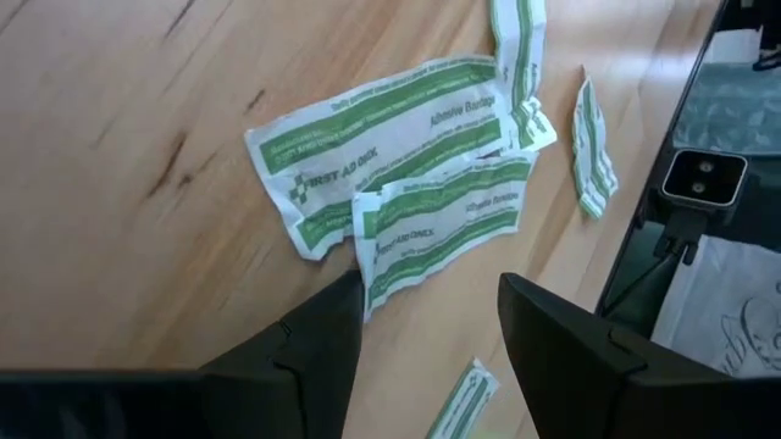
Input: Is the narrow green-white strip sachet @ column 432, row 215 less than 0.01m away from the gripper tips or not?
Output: Nope
